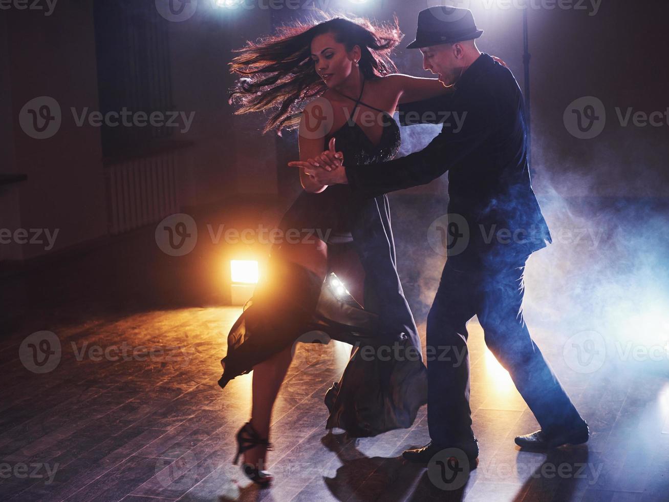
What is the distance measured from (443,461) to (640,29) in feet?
21.3

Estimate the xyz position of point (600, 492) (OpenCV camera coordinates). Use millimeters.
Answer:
(817, 743, 2644)

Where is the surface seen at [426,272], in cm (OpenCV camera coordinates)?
(62, 15, 580)

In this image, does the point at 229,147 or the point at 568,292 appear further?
the point at 229,147

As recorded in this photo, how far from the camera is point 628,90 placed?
8.31 m

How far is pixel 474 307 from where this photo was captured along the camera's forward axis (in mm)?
2802

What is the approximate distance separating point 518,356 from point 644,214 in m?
5.13

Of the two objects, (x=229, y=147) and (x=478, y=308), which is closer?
(x=478, y=308)

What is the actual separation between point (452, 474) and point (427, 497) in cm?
18

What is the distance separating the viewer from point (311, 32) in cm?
294

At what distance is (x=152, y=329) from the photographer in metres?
4.77

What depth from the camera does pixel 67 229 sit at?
282 inches

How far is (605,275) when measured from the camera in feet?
17.6

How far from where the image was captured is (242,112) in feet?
10.6

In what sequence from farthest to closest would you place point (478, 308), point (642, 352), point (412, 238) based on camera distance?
point (412, 238) → point (642, 352) → point (478, 308)

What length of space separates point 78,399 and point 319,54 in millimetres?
1842

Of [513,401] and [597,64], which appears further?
[597,64]

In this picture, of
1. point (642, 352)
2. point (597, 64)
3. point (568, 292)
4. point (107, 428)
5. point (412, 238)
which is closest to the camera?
point (107, 428)

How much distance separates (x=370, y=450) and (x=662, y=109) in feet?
21.0

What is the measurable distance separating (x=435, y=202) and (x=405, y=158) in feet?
20.0

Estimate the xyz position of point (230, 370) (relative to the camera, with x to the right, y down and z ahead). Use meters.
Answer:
(-0.35, 0.40, 2.89)

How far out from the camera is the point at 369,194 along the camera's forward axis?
2.71 meters

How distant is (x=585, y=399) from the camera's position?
348 centimetres
